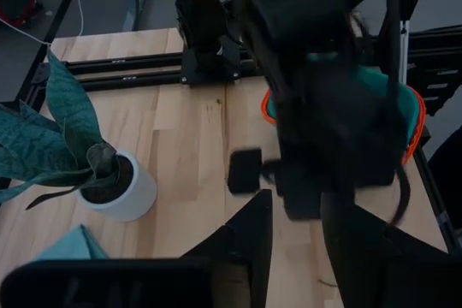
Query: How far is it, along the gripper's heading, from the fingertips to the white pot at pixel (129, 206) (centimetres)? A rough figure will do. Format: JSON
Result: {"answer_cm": 27}
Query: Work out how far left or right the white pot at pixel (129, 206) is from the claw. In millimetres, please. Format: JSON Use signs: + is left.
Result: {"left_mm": 227}
